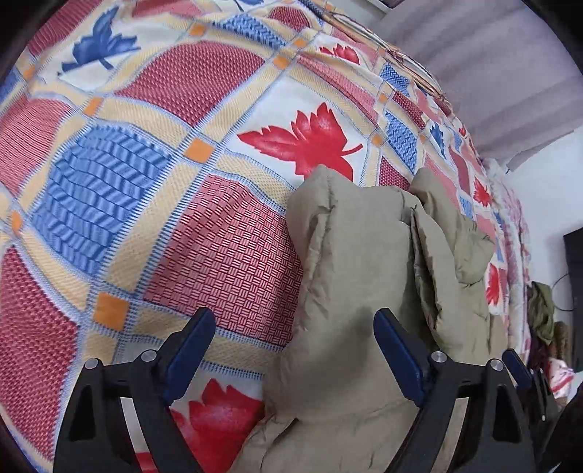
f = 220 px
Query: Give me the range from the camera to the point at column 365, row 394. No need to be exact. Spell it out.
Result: Twelve centimetres.
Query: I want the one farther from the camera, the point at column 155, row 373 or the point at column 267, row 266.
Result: The point at column 267, row 266.
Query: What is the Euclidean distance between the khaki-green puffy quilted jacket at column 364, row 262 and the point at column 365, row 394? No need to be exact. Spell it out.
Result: Nine centimetres.
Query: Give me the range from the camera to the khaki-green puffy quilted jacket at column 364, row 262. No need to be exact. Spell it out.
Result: Fifteen centimetres.
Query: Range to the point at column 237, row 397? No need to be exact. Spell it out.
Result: Twelve centimetres.
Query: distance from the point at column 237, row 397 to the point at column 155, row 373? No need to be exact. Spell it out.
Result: Eight centimetres.
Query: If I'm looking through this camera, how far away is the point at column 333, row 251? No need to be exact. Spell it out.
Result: Fourteen centimetres.
